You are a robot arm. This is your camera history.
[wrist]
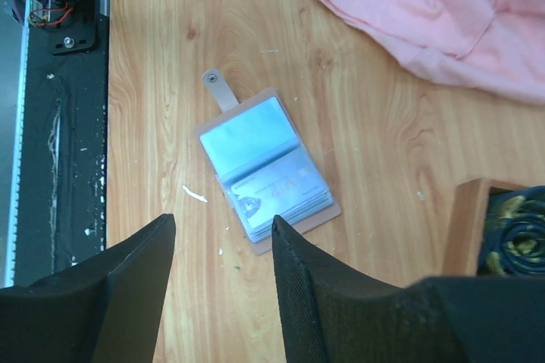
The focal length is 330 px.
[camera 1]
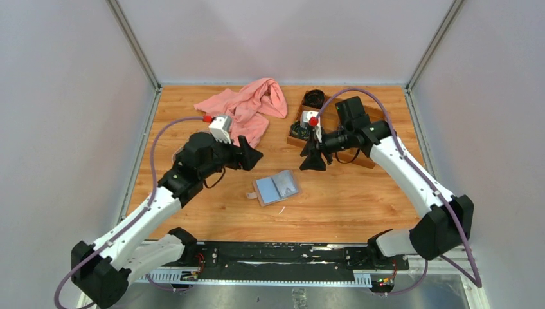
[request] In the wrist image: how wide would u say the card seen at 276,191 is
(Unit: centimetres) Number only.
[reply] 5.4
